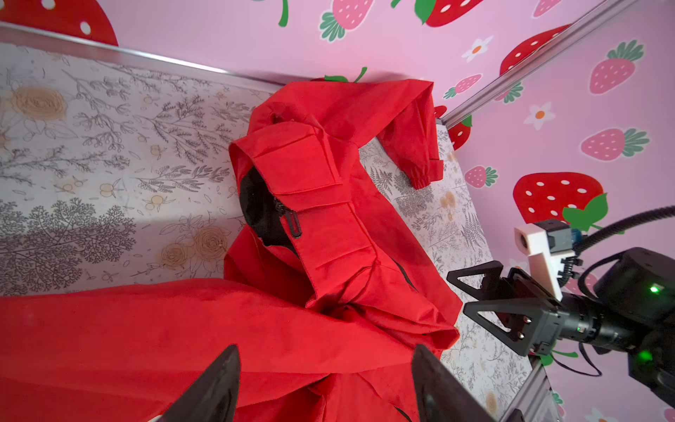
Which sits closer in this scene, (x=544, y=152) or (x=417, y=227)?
(x=417, y=227)

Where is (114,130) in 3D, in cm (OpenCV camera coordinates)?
(-25.7, -9.6, 27.9)

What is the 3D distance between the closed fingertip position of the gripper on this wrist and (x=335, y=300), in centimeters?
14.3

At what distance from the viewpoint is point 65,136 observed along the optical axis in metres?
0.255

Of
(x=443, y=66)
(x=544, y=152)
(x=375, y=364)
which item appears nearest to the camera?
(x=375, y=364)

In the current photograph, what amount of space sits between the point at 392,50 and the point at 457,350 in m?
0.571

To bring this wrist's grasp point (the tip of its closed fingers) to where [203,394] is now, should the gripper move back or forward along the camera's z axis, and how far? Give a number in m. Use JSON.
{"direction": "back", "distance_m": 0.028}

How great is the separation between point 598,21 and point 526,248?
57.4 cm

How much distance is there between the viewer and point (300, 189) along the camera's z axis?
0.227 meters

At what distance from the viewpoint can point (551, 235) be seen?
0.262 m

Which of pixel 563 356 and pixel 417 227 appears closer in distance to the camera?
pixel 417 227

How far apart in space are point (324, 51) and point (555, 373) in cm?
95.8

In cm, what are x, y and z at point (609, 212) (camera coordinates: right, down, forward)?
(62.8, -0.9, 53.2)

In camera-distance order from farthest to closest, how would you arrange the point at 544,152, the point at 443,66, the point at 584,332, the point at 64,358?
the point at 544,152 > the point at 443,66 > the point at 584,332 > the point at 64,358

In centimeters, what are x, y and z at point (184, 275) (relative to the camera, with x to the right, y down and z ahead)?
(-17.2, 6.4, 27.6)

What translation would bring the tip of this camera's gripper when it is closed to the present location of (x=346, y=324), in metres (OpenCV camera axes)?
(0.014, 0.044, 0.125)

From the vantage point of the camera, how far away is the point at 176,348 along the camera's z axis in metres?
0.185

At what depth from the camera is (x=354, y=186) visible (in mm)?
425

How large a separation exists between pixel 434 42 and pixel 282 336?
21.78 inches

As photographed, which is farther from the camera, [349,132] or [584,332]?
[349,132]

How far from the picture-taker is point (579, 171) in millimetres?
559

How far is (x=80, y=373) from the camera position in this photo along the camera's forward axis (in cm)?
16.4

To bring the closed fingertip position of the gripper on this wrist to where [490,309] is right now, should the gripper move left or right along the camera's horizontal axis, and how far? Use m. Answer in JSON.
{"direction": "right", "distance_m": 0.197}

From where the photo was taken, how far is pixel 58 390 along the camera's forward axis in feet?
0.587

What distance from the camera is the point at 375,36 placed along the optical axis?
1.341 feet

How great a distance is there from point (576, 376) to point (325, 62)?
94.8 cm

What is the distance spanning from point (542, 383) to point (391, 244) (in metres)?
0.611
